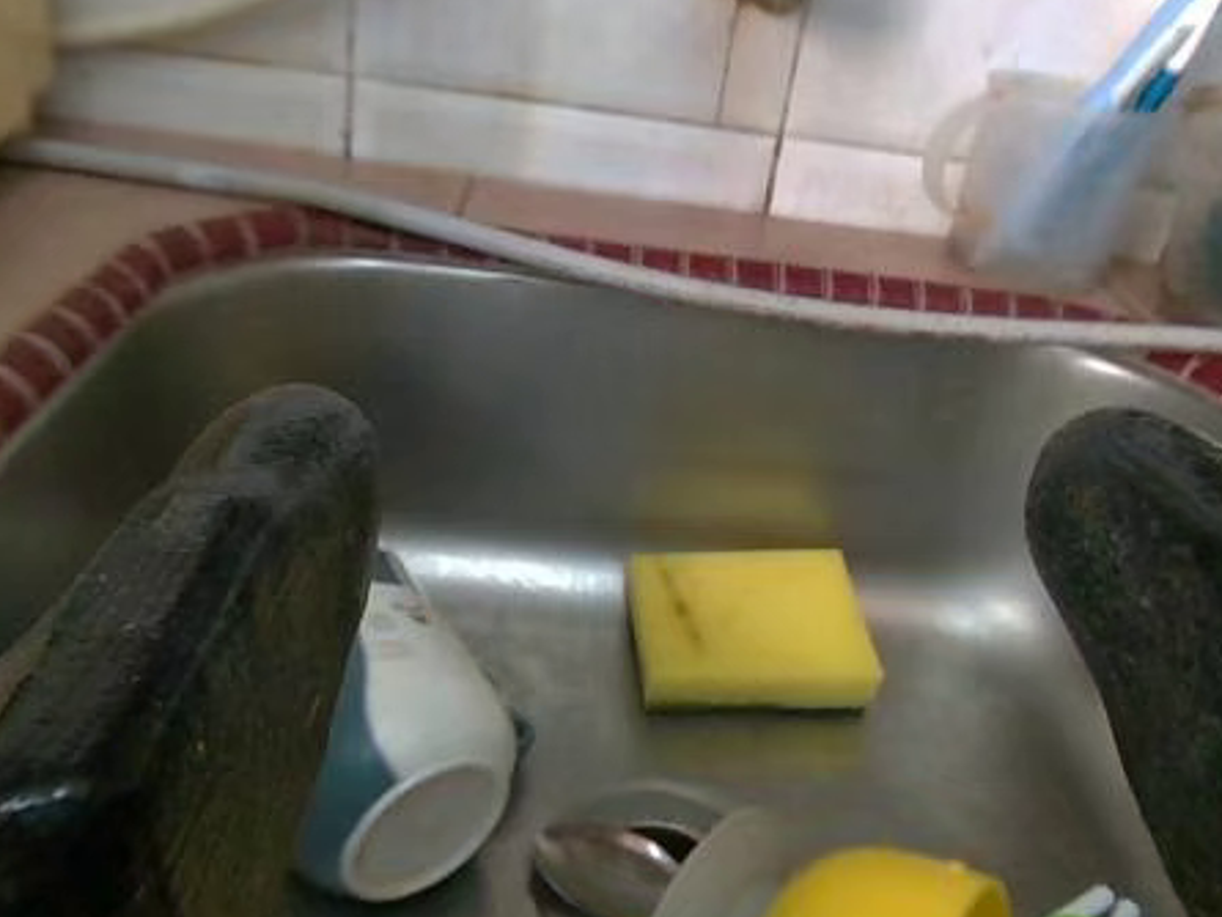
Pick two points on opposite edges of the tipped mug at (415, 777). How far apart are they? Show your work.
Real size ~ 8.1 cm
Endpoints: (381, 903), (455, 633)
Size in pixels = sqrt((455 - 381)**2 + (903 - 633)**2) = 280 px
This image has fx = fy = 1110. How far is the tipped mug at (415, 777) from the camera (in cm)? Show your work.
Distance from the camera = focal length * real size / size in pixels = 1110 * 8.1 / 280 = 32.1 cm
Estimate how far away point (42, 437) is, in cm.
28.8
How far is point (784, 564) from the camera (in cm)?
46.7
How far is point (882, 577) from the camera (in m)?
0.48
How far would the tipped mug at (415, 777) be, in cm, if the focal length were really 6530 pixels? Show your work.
Distance from the camera = focal length * real size / size in pixels = 6530 * 8.1 / 280 = 188.9 cm
